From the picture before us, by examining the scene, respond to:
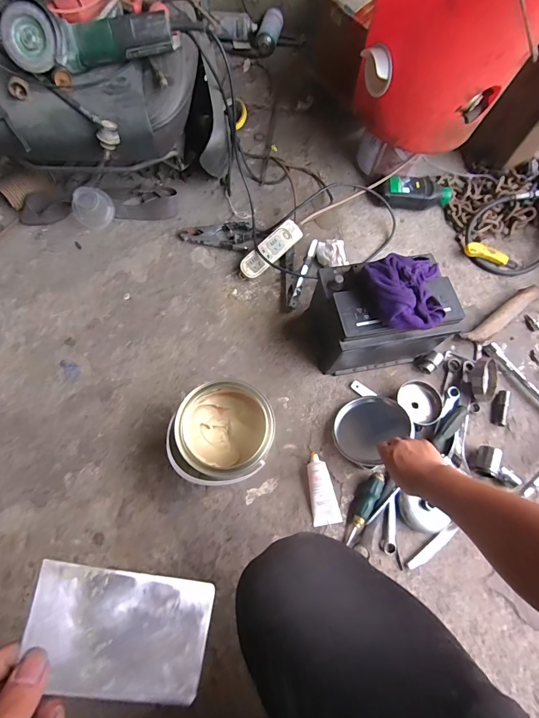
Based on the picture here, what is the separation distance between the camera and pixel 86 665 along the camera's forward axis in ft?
0.832

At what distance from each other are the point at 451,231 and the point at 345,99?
0.521 m

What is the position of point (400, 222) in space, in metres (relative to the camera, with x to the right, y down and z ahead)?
(0.345, -0.358, 0.931)

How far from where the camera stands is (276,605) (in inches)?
14.01

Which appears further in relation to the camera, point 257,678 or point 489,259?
point 489,259

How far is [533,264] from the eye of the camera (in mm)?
918

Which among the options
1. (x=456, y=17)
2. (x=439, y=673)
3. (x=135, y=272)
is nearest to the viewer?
(x=439, y=673)

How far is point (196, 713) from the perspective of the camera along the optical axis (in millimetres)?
533

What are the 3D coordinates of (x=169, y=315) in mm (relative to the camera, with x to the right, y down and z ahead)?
(-227, -99, 806)

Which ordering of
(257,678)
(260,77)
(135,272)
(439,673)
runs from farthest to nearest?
(260,77) > (135,272) > (257,678) > (439,673)

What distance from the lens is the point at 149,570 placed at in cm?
61.8

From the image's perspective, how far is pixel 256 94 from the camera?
42.78 inches

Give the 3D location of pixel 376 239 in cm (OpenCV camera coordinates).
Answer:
(27.4, -30.9, 91.3)

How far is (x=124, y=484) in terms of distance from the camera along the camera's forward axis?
0.675 m

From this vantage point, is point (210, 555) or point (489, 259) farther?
point (489, 259)

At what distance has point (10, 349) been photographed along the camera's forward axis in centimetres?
76.7

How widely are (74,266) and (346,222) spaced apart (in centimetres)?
68.0

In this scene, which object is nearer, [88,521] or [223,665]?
[223,665]

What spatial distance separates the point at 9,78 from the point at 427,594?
3.918 feet

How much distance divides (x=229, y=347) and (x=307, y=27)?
3.809ft

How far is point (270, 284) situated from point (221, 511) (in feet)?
1.666

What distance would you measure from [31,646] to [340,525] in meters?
0.528

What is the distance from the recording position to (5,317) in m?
0.792
